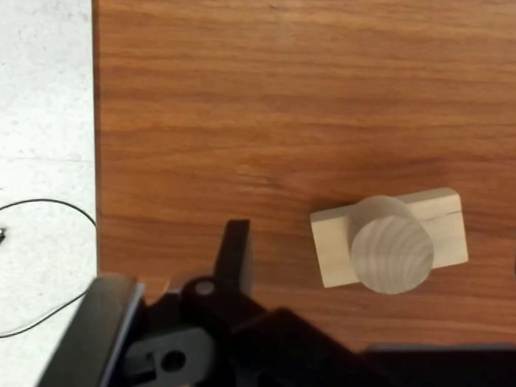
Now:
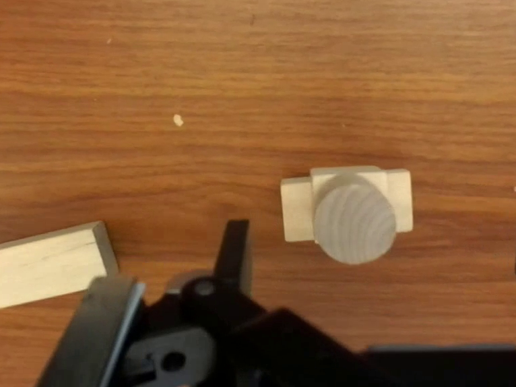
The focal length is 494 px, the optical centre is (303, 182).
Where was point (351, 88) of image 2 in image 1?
out of view
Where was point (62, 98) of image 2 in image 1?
[424, 39]
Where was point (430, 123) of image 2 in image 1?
out of view
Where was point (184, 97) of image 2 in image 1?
out of view
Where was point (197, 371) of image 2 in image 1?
on the gripper
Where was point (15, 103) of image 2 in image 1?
[366, 43]
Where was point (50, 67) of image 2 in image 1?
[415, 1]
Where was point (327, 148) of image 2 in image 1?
out of view
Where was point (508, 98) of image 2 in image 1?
out of view
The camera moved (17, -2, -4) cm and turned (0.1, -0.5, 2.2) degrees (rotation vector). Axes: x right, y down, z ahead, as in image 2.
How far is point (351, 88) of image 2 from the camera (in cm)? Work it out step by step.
In image 1: out of view, so can't triangulate
Depth by eye ≈ 24.3 cm
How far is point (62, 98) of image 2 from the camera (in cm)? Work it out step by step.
In image 1: (424, 39)
Lens distortion: small
Corrected for the turn = (424, 39) rotated by (-0.1, 0.5, -2.2) degrees = (423, 35)
Disparity in x = 423 - 62 = 361 px
Pixels from centre = 423 - 303 = 120 px
Depth = (focal length × move right - pixels from centre × move ahead) / disparity = (494 × 17 - 120 × (-4)) / 361 = (8398 - (-480)) / 361 = 8878 / 361 = 24.6 cm
